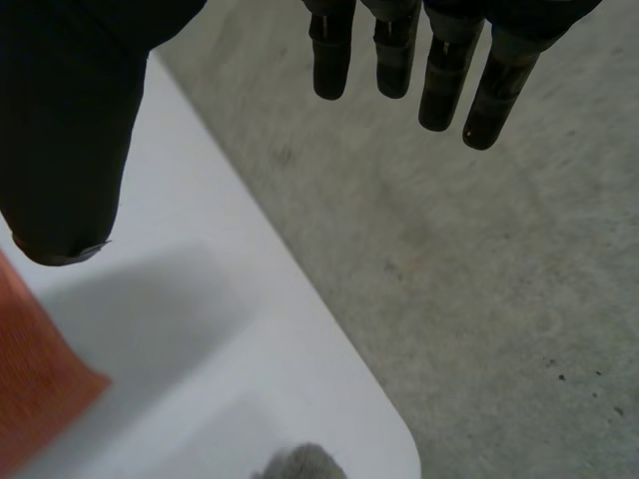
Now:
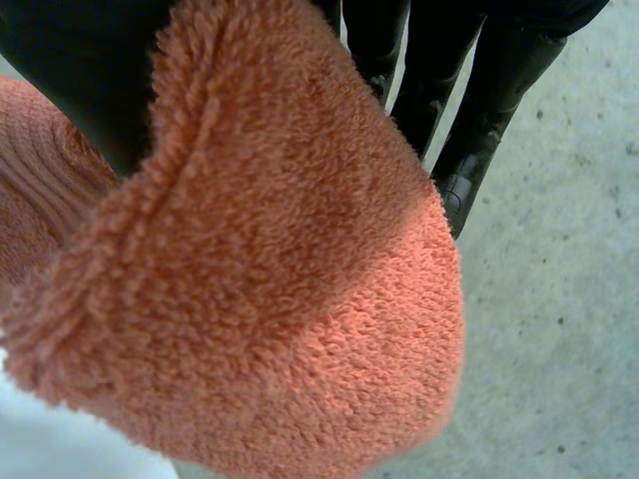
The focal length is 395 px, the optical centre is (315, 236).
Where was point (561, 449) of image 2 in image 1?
out of view
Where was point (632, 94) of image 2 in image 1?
out of view
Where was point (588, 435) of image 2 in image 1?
out of view
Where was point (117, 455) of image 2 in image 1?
[333, 348]
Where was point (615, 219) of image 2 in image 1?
out of view
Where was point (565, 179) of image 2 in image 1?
out of view
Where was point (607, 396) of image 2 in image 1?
out of view
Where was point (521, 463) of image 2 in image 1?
out of view
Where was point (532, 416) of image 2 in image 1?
out of view
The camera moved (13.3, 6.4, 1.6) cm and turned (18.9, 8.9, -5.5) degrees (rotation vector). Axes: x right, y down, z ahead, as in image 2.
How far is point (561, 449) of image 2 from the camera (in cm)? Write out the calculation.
Same point in image 1: out of view, so can't triangulate
Depth by eye ≈ 41.5 cm
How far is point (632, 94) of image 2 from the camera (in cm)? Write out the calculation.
Same point in image 1: out of view, so can't triangulate
Depth by eye ≈ 47.2 cm
